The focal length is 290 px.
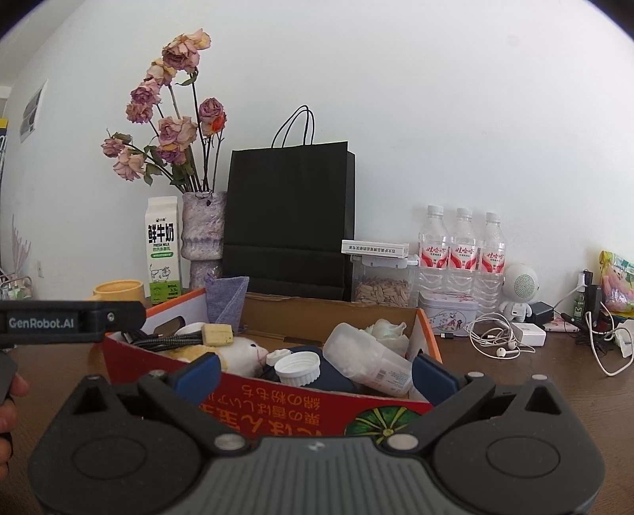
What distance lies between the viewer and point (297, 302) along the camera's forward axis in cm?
42.1

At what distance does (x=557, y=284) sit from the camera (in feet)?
1.686

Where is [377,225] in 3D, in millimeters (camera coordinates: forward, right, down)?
(605, 125, -128)

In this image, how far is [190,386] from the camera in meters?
0.096

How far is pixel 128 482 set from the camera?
3.6 centimetres

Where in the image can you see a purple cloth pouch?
[228,297]

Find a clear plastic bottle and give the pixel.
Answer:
[371, 363]

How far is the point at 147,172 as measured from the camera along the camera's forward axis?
0.534 meters

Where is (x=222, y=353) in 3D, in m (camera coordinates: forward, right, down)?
(0.275, -0.094, 0.067)

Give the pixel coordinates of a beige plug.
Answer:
(217,334)

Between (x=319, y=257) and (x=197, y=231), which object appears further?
(x=197, y=231)

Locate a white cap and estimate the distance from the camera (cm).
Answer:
(298,369), 24.7 cm

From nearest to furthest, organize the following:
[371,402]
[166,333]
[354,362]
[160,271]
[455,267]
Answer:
[371,402] → [354,362] → [166,333] → [455,267] → [160,271]

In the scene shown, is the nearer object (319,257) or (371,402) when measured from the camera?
(371,402)

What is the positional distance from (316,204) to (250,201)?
13.8 centimetres

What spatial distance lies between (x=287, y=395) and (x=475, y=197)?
1.823 feet

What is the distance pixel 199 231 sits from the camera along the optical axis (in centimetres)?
58.0

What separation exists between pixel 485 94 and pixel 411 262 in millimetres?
446

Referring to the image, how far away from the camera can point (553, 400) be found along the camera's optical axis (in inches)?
2.37

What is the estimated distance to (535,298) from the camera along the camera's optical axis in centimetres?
53.5

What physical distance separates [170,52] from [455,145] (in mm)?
578
